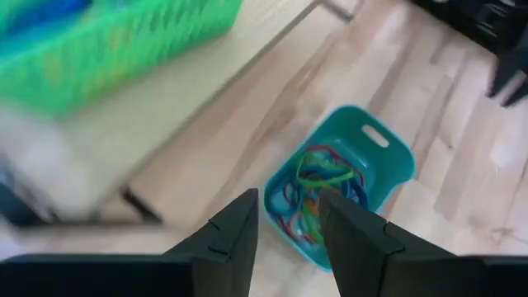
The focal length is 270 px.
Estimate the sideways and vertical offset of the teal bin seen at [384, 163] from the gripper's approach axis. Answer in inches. Right 4.8 inches, down 2.4 inches.
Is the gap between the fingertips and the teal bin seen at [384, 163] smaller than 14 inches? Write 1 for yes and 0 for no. 1
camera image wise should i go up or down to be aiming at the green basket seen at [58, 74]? Up.
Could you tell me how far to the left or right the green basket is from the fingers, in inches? Left 3.8 inches.
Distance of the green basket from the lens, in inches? About 4.3 inches.
